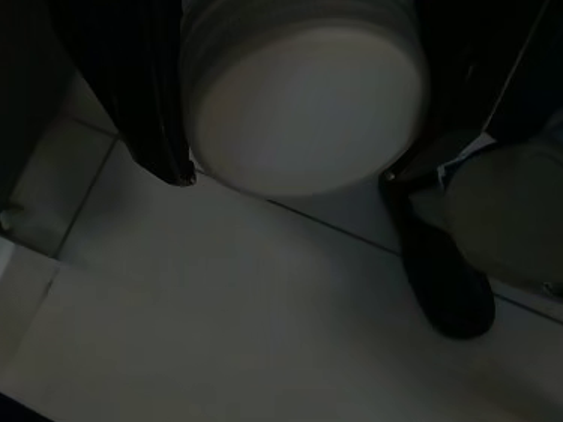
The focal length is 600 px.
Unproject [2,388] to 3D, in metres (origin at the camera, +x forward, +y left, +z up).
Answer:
(0.594, 0.292, -0.185)

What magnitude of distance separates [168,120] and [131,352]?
0.553m

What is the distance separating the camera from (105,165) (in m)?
0.658

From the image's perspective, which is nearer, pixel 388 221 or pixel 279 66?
pixel 279 66

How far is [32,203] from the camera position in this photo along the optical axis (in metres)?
0.648

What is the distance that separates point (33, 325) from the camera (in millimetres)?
615

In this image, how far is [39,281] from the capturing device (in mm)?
602

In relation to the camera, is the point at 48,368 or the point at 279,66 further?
the point at 48,368

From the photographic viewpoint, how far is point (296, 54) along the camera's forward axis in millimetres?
73

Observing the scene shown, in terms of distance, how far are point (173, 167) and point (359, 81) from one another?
33mm

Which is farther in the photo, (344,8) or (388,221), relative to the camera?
(388,221)

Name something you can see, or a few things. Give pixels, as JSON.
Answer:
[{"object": "clear white-capped plastic bottle", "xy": [304, 71]}]

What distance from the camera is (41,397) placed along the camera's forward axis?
0.591 m

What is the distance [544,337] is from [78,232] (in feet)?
1.610

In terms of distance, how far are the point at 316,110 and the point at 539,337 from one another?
585mm

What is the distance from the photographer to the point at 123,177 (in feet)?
2.138

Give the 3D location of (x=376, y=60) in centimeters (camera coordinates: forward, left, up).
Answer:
(7.5, -1.1, 1.8)

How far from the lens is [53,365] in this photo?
1.972 ft
